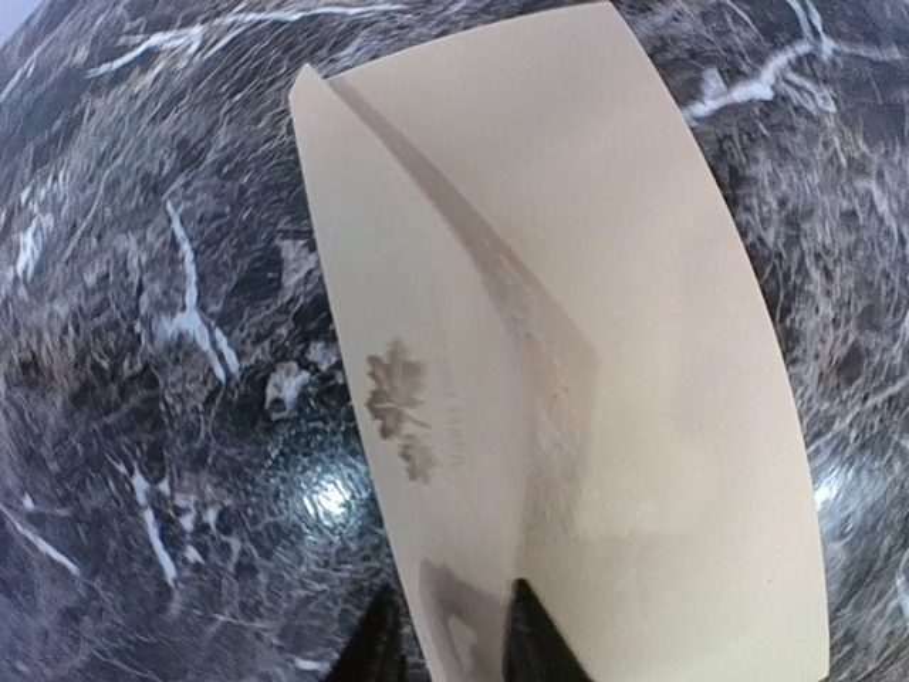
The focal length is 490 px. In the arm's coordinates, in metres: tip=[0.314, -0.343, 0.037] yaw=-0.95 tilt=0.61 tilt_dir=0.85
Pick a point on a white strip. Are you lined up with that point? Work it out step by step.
White strip: pixel (43, 546)
Where the gripper would land if lowered straight down: (466, 574)
Error right in the image ≈ -0.175 m
Error up in the image ≈ -0.018 m (as if seen from straight overhead; perspective puts the point's pixel above the landing spot)
Image right, in the arm's axes = (cos(yaw), sin(yaw)) = (cos(-0.95), sin(-0.95)) = (0.582, -0.813)
Image up, in the arm's axes = (-sin(yaw), cos(yaw)) = (0.813, 0.582)
Move = error right × image right + error up × image up = -0.175 × (0.582, -0.813) + (-0.018) × (0.813, 0.582) = (-0.116, 0.132) m
Goal = tip + move = (0.314, -0.343) + (-0.116, 0.132) = (0.198, -0.211) m
Length of the move = √((-0.116)² + 0.132²) = 0.176 m
Lined up (within 0.02 m)? 0.176 ≥ 0.02, so no
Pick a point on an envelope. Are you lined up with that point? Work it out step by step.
Envelope: pixel (575, 405)
Where the gripper would land if lowered straight down: (466, 574)
Error right in the image ≈ 0.027 m
Error up in the image ≈ 0.041 m
Image right, in the arm's axes = (cos(yaw), sin(yaw)) = (cos(-0.95), sin(-0.95)) = (0.582, -0.813)
Image up, in the arm's axes = (-sin(yaw), cos(yaw)) = (0.813, 0.582)
Move = error right × image right + error up × image up = 0.027 × (0.582, -0.813) + 0.041 × (0.813, 0.582) = (0.049, 0.002) m
Goal = tip + move = (0.314, -0.343) + (0.049, 0.002) = (0.363, -0.341) m
Length of the move = √(0.049² + 0.002²) = 0.049 m
Lined up (within 0.02 m)? 0.049 ≥ 0.02, so no
